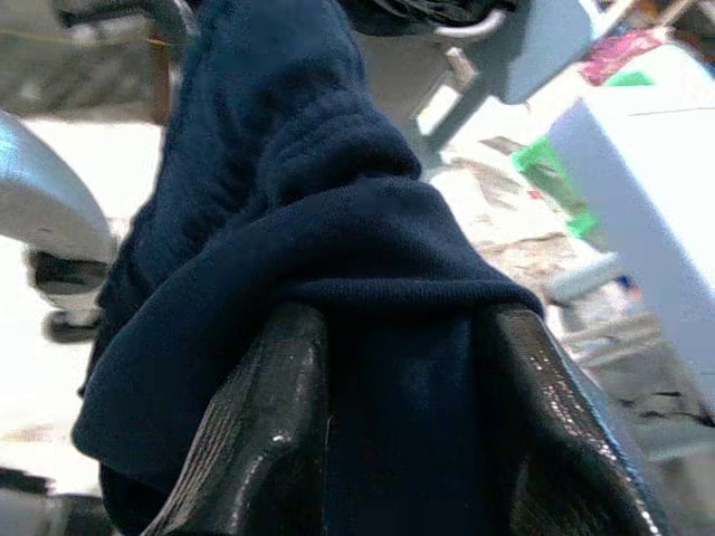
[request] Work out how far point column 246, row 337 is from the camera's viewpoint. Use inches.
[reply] 3.3 in
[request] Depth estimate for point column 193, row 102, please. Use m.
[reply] 0.121 m
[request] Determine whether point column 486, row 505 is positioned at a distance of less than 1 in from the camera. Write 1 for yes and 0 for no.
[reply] 0
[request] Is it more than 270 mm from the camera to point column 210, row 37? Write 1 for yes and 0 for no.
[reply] 0
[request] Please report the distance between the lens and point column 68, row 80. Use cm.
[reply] 97.5 cm
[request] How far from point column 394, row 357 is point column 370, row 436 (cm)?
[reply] 1.5 cm
